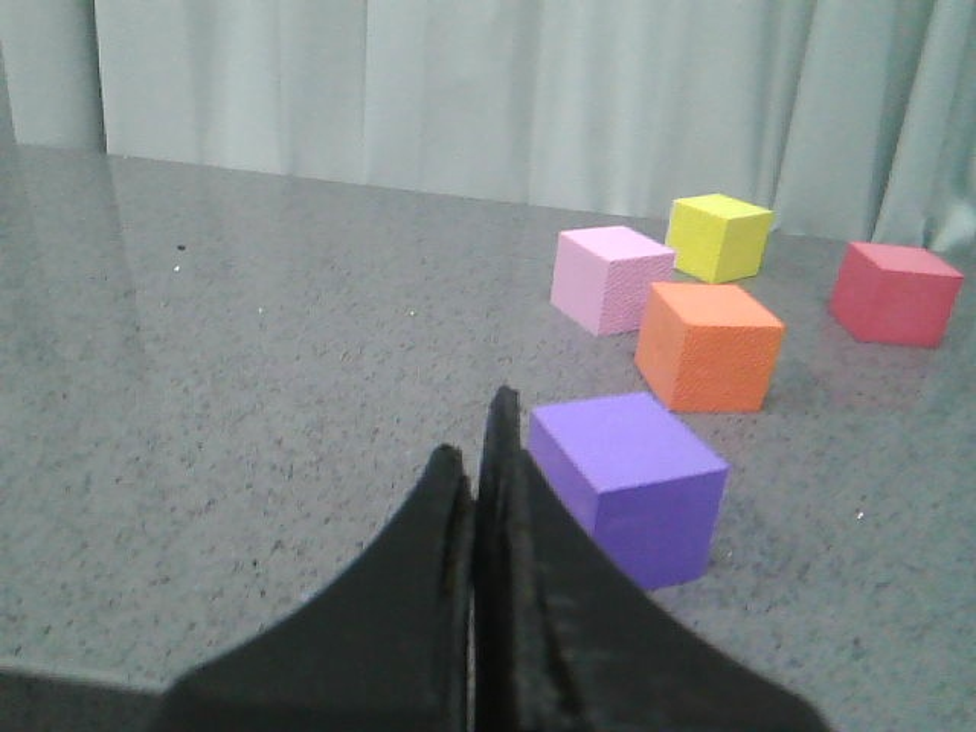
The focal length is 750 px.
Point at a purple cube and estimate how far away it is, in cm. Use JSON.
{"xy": [642, 484], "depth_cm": 28.3}
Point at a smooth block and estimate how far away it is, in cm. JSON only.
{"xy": [607, 266], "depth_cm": 50.7}
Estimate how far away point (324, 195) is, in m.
0.779
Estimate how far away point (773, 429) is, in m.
0.442
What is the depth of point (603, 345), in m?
0.521
